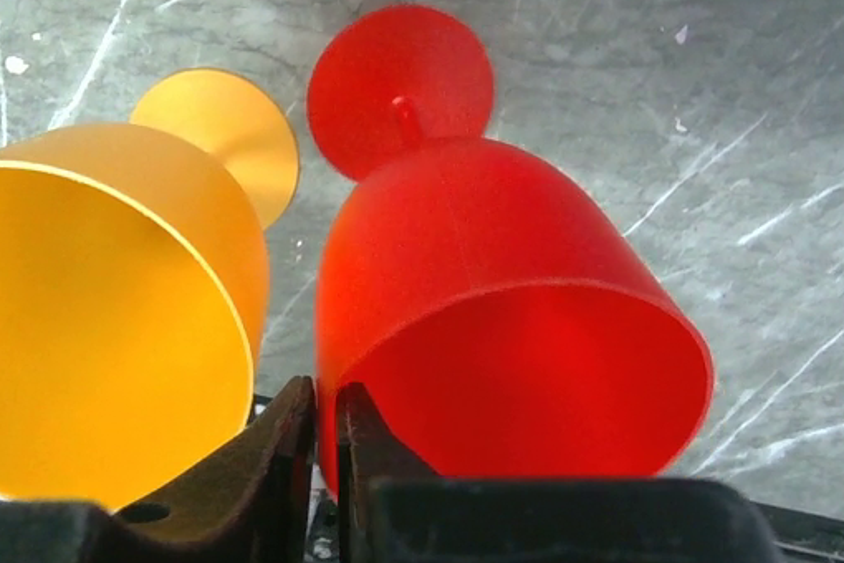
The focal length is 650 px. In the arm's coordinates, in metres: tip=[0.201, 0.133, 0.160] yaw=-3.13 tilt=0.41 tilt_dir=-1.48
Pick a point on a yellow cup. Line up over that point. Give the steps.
Yellow cup: at (53, 298)
Where the gripper would land: (357, 190)
Error right in the picture ≈ -0.084 m
Error up in the picture ≈ 0.000 m
Picture right, in the arm's axes = (cos(yaw), sin(yaw)) = (cos(-3.13), sin(-3.13)) = (-1.000, -0.012)
Picture up, in the arm's axes = (-sin(yaw), cos(yaw)) = (0.012, -1.000)
Move = error right · picture right + error up · picture up = -0.084 · (-1.000, -0.012) + 0.000 · (0.012, -1.000) = (0.084, 0.001) m
New position = tip + move = (0.201, 0.133) + (0.084, 0.001) = (0.285, 0.134) m
Distance to move = √(0.084² + 0.001²) = 0.084 m
Lined up before the move (within 0.02 m)? 0.084 ≥ 0.02, so no
